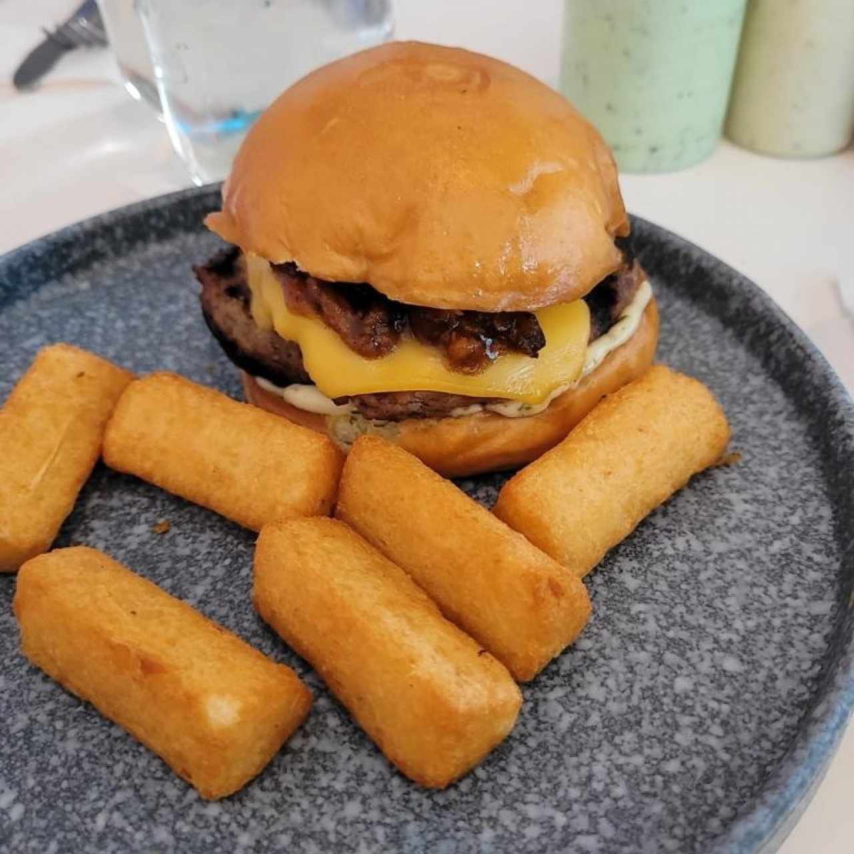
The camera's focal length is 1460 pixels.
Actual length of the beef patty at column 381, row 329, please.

~9.9 centimetres

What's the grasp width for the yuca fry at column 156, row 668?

~2.9 centimetres

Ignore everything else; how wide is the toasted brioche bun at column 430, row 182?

~9.5 centimetres

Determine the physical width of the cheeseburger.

~11.4 centimetres

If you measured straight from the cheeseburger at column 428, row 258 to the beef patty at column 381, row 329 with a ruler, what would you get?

~2.4 centimetres

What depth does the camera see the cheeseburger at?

~34.4 centimetres

